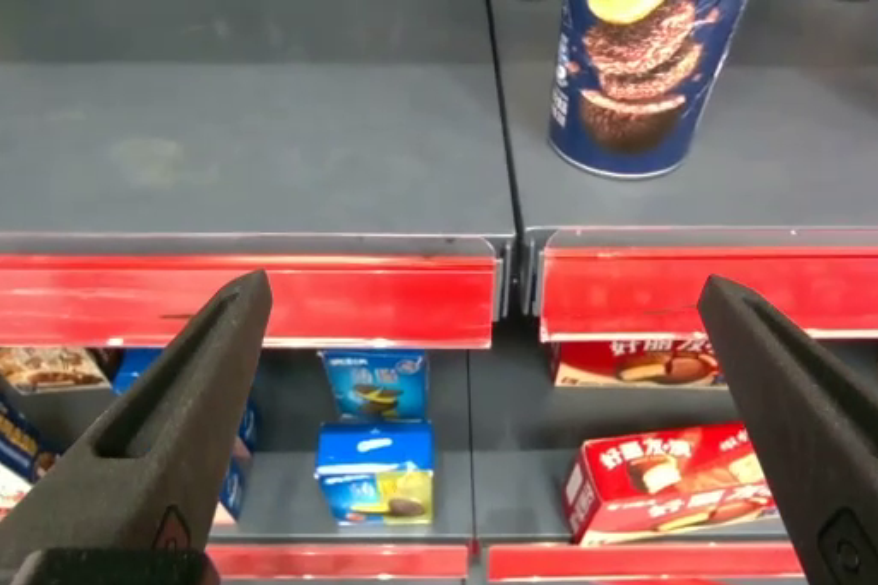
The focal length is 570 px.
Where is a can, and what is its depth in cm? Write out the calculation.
Location: (644, 48)
Edges: (553, 88), (711, 88)
Apparent size = 711 - 553 = 158 px
Physical size ≈ 6.2 cm
Distance = focal length · physical size / apparent size = 570 · 6.2 / 158 = 22.4 cm
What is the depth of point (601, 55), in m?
0.213
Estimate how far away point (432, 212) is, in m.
0.241
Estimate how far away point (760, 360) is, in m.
0.100
